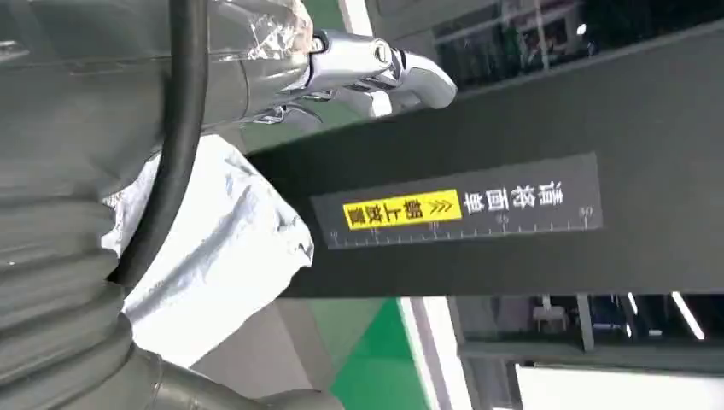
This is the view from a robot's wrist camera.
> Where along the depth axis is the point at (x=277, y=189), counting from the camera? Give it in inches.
15.8 inches.
